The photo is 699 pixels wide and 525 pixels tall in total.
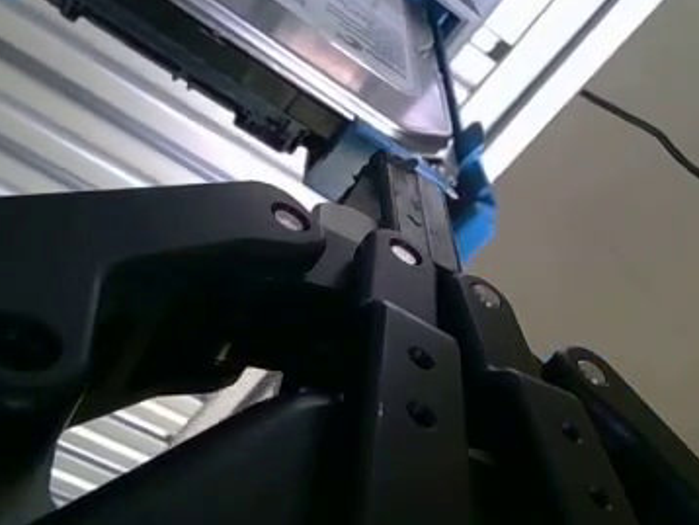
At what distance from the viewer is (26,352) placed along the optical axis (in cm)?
7.5

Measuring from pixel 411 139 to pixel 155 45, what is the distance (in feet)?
0.192

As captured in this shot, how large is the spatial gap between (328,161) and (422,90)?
0.130 ft

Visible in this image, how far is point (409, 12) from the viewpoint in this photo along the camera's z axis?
0.244 meters

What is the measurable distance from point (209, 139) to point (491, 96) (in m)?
0.126

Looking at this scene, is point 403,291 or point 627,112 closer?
point 403,291

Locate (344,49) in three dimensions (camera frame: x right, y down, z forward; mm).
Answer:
(-1, -51, 183)

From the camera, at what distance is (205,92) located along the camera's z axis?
0.165 meters

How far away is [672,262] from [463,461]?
1436mm

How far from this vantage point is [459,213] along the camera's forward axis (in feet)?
0.578

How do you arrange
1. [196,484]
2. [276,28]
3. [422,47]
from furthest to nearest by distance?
[422,47] > [276,28] > [196,484]

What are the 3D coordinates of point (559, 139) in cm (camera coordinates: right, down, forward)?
(33.7, -19.8, 122.7)

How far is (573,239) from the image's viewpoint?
135.1 centimetres

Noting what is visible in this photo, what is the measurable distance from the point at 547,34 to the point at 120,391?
0.270 metres

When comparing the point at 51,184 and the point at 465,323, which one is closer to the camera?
the point at 465,323

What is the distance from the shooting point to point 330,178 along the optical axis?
17.4cm

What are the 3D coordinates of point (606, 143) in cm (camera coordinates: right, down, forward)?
(41.7, -19.4, 123.5)

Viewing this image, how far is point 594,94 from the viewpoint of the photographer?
3.888ft

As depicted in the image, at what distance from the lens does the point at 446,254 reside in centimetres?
13.6

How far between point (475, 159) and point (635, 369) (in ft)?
4.943

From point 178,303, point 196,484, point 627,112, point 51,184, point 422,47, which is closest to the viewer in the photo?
point 196,484

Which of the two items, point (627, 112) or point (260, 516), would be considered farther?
point (627, 112)

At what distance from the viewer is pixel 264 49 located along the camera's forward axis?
160 mm
